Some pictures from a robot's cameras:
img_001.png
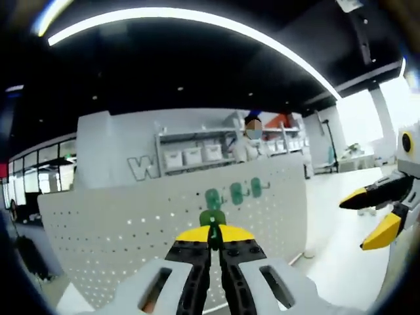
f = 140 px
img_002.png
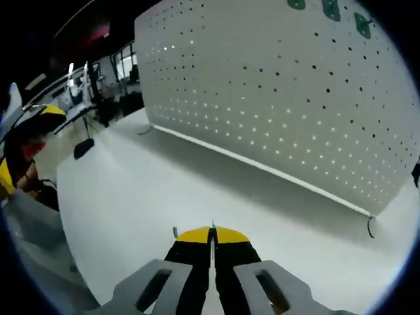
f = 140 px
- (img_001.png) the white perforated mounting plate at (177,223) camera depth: 22 centimeters
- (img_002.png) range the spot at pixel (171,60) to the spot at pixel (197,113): 14 centimeters
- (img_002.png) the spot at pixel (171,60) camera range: 23 centimeters
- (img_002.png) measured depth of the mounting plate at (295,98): 16 centimeters
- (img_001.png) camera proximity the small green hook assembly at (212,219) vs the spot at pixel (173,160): the small green hook assembly at (212,219)
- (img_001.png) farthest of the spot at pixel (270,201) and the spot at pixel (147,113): the spot at pixel (147,113)
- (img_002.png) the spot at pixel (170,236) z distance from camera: 17 centimeters
